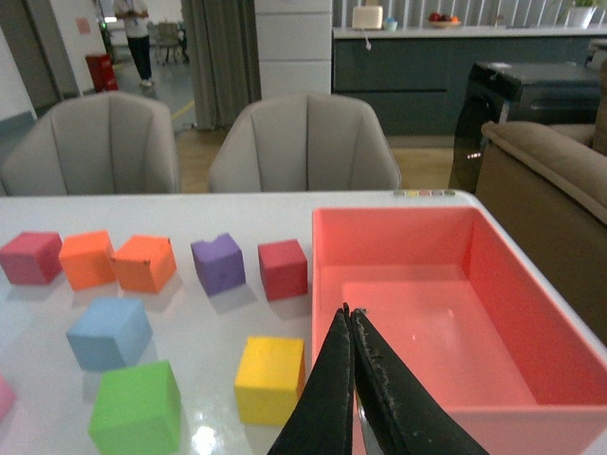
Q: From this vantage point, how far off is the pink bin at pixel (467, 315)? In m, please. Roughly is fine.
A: 0.51 m
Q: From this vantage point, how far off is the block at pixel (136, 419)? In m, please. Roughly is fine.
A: 0.32 m
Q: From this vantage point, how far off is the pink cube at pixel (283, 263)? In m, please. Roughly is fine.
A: 0.52 m
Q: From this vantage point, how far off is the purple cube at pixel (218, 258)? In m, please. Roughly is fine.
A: 0.53 m
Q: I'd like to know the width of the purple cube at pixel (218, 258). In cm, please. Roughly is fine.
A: 7 cm
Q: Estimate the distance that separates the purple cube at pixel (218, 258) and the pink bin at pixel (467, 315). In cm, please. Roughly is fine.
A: 35 cm
